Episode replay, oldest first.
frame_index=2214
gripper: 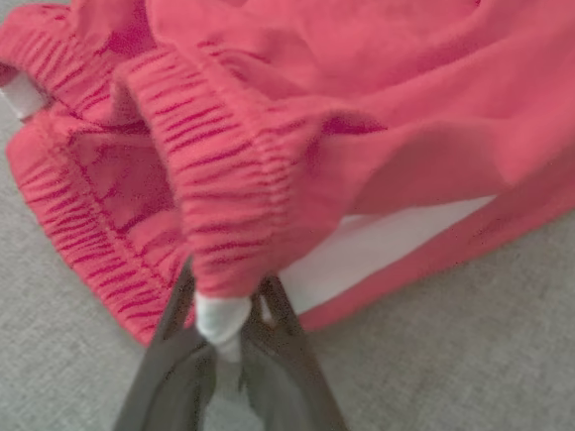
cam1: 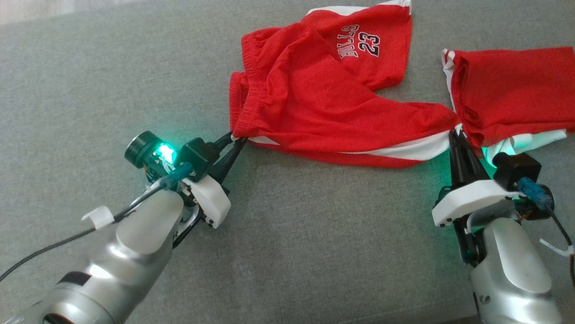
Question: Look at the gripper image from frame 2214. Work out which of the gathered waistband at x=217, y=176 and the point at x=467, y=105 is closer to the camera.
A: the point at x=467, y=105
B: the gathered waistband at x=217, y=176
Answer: B

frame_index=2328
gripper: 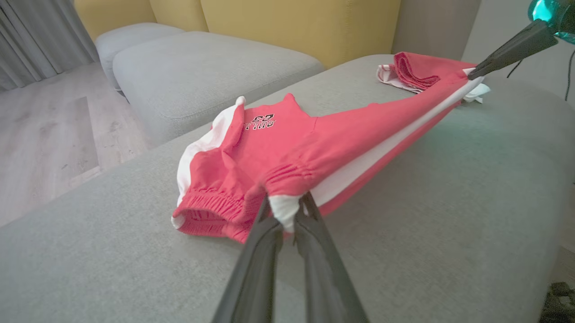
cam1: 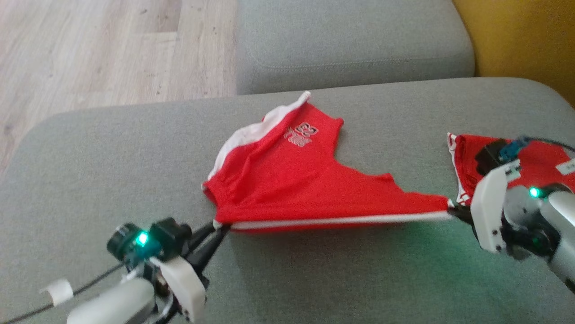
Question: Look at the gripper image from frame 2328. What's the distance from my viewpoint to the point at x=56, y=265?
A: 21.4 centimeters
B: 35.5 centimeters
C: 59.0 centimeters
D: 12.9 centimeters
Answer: A

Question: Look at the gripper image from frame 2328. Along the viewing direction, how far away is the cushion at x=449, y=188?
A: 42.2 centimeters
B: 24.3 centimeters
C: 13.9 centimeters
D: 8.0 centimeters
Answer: B

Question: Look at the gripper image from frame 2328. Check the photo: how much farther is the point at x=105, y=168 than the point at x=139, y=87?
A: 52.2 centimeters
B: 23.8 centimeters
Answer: B

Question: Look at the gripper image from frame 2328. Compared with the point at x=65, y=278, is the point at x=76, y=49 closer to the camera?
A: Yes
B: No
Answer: B

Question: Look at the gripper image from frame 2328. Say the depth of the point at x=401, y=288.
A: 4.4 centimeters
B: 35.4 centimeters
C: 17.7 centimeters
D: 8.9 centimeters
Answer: C

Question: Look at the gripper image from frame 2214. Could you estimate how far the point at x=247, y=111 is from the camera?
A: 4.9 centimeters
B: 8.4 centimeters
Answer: B

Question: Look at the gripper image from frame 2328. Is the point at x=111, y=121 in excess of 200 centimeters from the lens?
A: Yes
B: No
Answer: B

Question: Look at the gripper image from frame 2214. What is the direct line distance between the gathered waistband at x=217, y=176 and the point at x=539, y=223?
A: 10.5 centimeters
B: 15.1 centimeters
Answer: A

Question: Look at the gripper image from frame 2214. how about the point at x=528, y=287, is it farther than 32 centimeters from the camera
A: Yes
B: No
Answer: B

